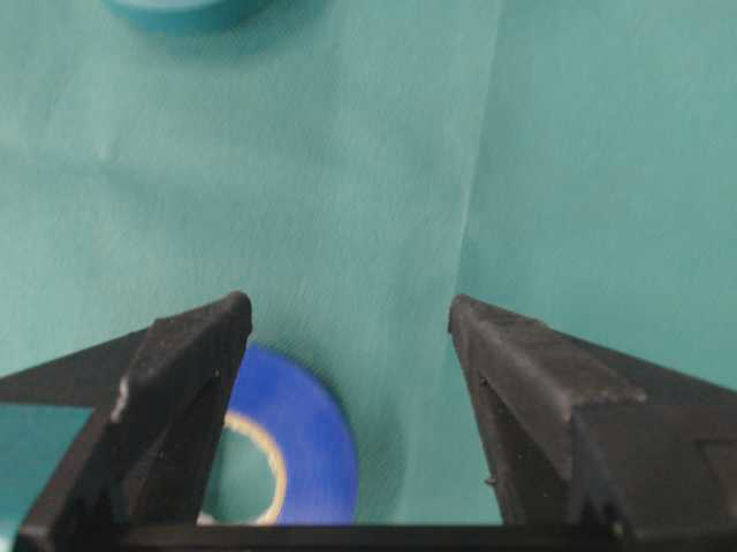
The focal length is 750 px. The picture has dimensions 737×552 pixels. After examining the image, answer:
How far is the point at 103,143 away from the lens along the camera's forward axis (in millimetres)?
224

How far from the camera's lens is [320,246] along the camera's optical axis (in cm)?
22.0

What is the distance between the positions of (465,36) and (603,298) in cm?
8.8

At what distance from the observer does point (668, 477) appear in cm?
7.9

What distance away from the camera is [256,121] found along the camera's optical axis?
0.224 m

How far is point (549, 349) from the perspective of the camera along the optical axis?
11.3cm

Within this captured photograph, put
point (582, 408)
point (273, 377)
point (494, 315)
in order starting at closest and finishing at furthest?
1. point (582, 408)
2. point (494, 315)
3. point (273, 377)

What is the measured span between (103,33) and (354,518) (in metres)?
0.163

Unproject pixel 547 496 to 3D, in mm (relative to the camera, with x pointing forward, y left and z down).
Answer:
(119, -29, 33)

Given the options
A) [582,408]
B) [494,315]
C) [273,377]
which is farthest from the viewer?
[273,377]

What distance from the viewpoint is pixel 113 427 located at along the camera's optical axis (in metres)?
0.088

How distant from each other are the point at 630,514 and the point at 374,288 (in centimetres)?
14.4

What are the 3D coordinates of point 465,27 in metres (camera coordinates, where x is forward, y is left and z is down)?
(0.225, -0.031, -0.078)

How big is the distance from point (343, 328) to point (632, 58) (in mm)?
118

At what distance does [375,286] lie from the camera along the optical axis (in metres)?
0.218

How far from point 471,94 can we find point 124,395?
0.161 meters

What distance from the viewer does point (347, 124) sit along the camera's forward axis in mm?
223

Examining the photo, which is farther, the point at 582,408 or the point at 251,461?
the point at 251,461

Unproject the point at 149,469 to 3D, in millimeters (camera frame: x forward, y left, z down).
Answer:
(122, 35, 30)

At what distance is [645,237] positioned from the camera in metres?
0.218

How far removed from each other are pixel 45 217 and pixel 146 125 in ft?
0.133

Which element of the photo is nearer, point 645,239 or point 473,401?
point 473,401
